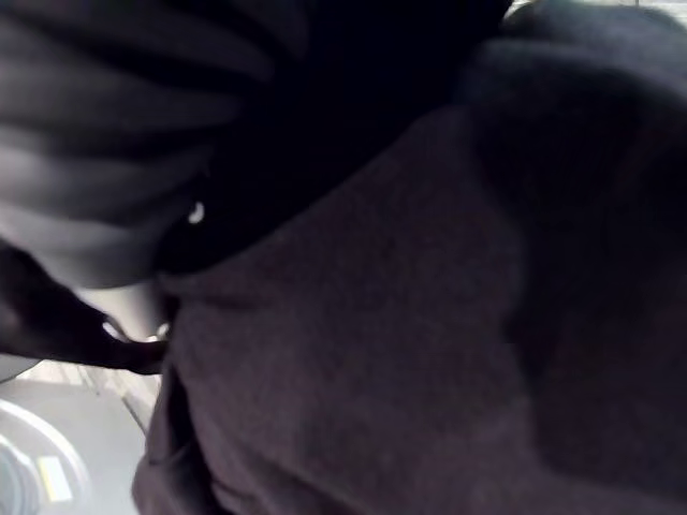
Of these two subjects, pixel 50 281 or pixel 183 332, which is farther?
pixel 50 281

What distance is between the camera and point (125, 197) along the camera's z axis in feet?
0.208

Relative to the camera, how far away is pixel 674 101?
0.265 ft

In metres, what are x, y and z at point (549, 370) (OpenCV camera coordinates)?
(0.052, 0.023, 0.082)

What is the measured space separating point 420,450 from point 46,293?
0.128 m

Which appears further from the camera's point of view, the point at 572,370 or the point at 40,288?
the point at 40,288

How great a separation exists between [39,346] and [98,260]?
0.070 metres

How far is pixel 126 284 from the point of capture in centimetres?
8.2

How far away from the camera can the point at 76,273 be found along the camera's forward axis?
0.073 metres

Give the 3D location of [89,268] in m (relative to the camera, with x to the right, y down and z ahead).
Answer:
(-0.054, -0.002, 0.073)

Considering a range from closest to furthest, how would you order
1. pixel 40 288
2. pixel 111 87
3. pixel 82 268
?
pixel 111 87 → pixel 82 268 → pixel 40 288

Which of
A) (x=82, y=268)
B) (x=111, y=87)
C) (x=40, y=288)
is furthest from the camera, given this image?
(x=40, y=288)

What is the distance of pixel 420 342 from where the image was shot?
0.272ft

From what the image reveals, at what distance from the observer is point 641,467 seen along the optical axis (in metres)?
0.072

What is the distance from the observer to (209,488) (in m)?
0.095

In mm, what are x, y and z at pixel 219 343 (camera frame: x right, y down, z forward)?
(-30, 17, 86)

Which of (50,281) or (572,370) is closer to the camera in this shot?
(572,370)

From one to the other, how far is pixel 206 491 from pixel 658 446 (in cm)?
11.0

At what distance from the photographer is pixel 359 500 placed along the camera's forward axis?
8.2 centimetres

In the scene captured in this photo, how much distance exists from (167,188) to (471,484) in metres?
0.093

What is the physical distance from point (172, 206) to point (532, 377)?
9.3 centimetres

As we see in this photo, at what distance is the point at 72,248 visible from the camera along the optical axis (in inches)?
2.66
